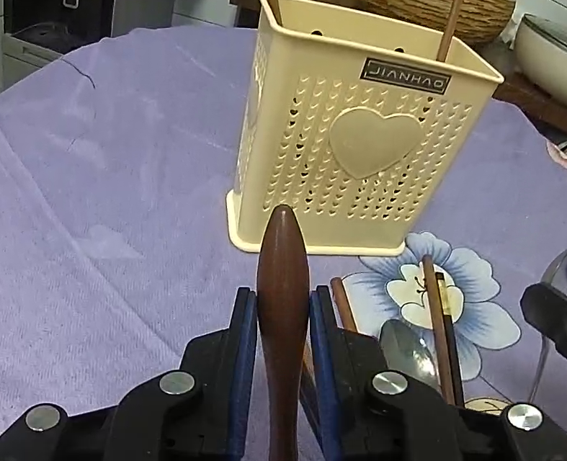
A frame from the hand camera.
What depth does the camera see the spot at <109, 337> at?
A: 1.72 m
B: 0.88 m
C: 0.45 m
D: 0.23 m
D
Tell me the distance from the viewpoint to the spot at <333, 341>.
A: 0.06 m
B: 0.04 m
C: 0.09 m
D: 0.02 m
C
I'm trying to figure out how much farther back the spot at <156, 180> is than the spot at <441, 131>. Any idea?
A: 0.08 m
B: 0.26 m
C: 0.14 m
A
